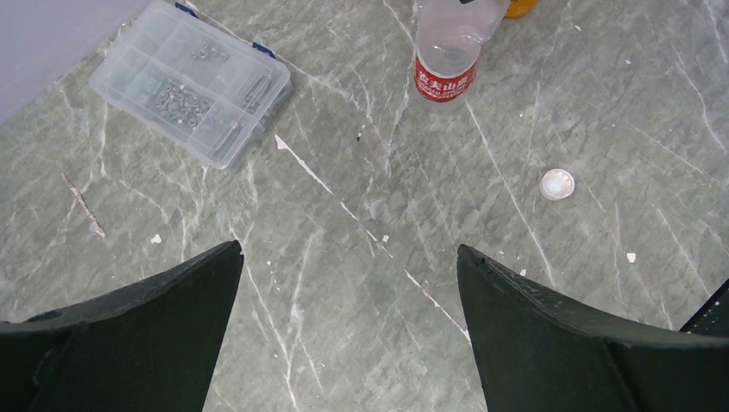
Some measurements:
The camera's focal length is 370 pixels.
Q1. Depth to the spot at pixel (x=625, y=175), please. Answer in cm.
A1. Looks like 38.3 centimetres.

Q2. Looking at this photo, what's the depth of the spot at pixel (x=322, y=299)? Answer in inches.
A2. 15.2 inches.

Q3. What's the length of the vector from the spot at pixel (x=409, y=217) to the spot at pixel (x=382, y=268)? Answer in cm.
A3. Around 6.1 centimetres.

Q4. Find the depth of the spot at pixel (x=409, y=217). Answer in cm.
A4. 39.6 centimetres from the camera.

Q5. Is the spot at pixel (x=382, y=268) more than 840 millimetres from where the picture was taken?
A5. Nope

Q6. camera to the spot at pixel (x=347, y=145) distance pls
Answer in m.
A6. Roughly 0.420 metres.

